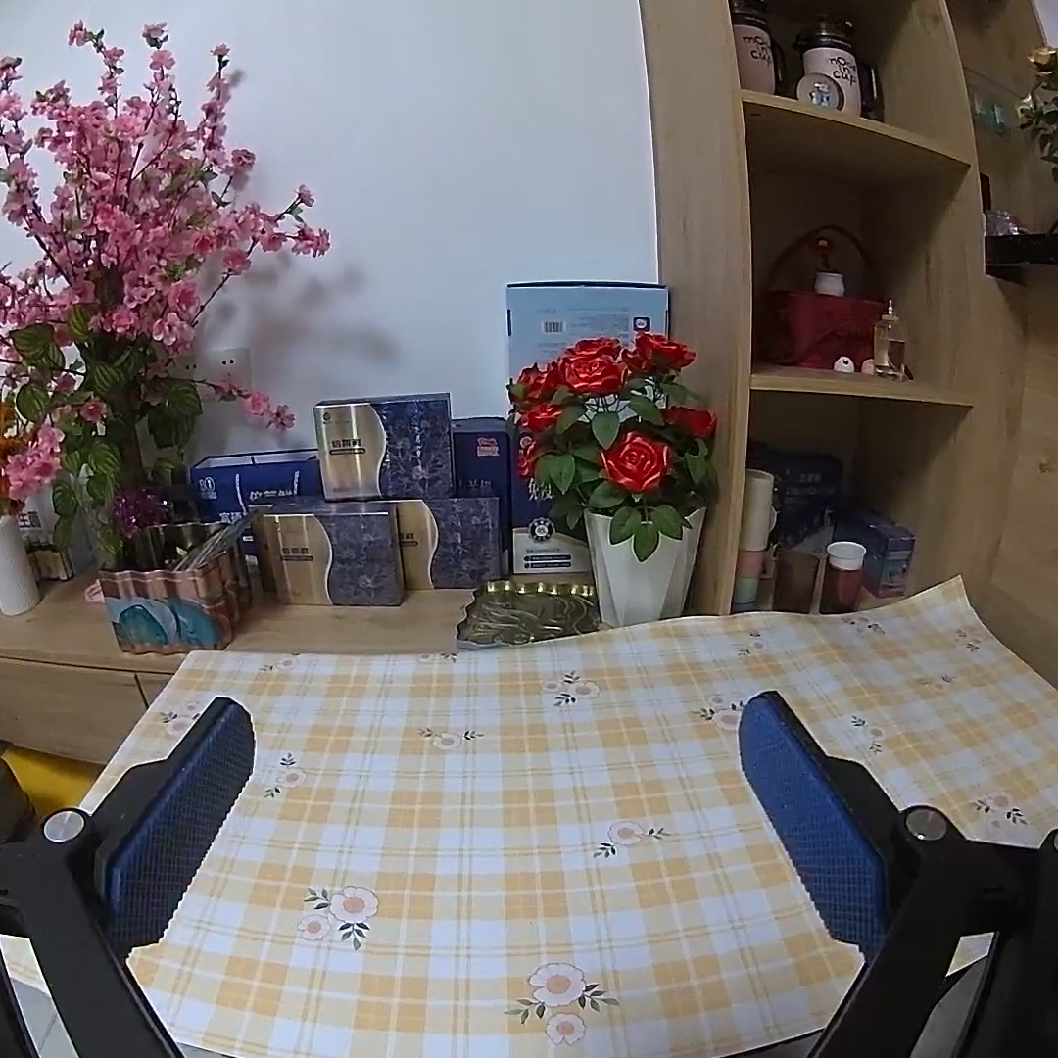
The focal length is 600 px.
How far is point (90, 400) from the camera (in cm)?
82.3
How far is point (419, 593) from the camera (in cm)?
102.3
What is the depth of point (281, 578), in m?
0.98
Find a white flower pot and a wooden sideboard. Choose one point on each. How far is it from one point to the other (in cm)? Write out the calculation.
White flower pot: at (634, 588), depth ~ 81.9 cm
Wooden sideboard: at (46, 681), depth ~ 83.9 cm
Gap across the image ~ 101.3 cm
Depth gap = 83.9 - 81.9 = 2.0 cm
Straight-line distance = sqrt(gap across the image**2 + depth gap**2) = sqrt(101.3**2 + 2.0**2) = 101.3 cm
